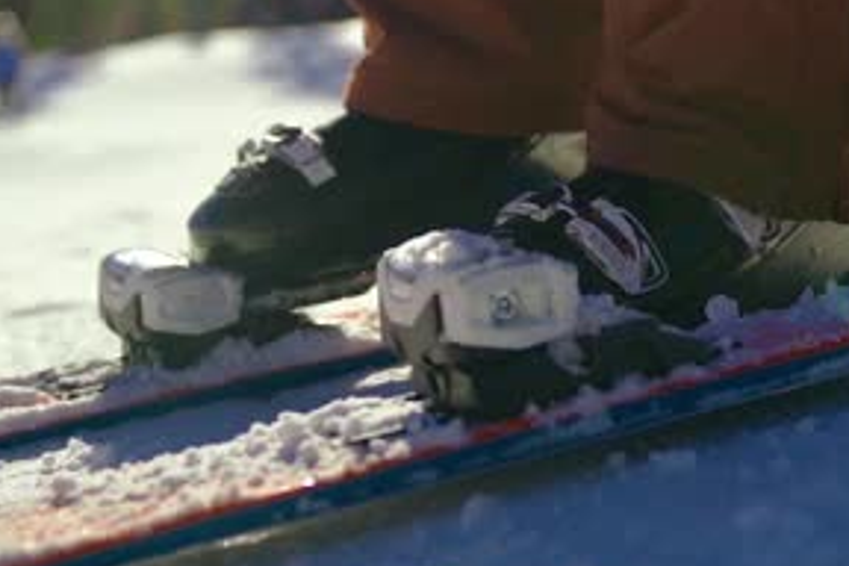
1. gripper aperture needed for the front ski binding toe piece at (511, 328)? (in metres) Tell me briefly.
Best guess: 0.086m.
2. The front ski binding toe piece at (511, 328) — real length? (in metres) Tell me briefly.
Looks like 0.172m.
